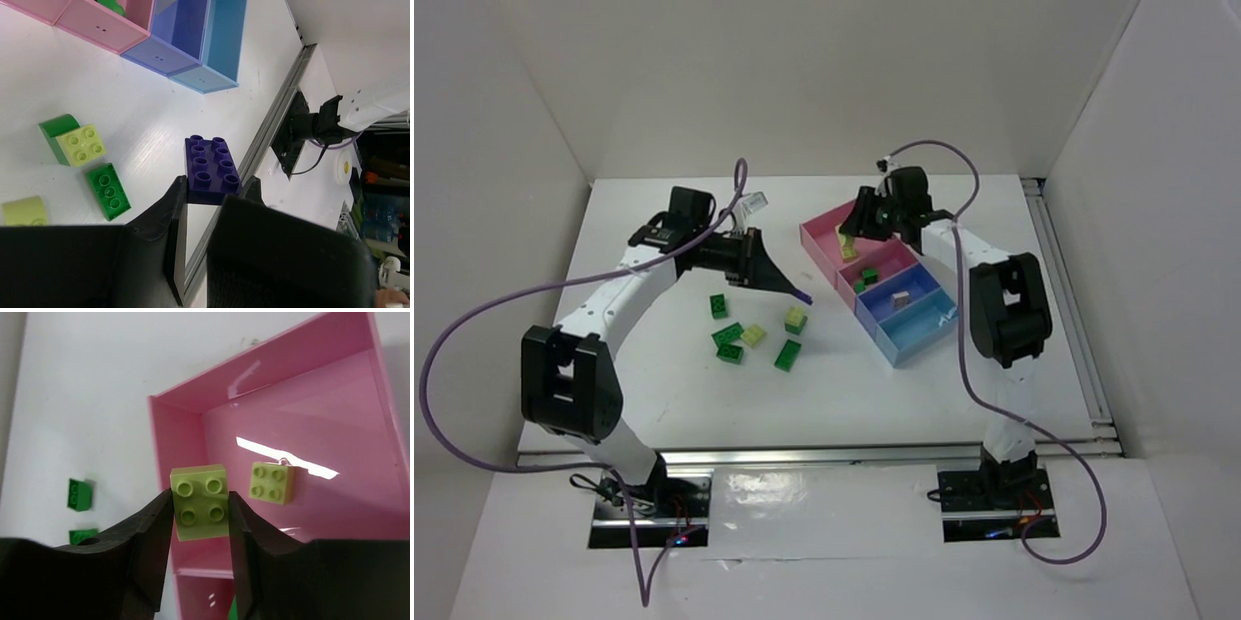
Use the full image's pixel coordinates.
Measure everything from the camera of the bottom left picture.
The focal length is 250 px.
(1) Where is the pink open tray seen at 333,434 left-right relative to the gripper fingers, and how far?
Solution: Approximately 10.3 centimeters right.
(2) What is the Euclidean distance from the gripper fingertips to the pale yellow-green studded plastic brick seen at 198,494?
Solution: Around 1.1 centimeters, I'd say.
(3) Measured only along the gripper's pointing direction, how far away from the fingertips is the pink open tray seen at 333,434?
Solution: Around 6.5 centimeters forward.
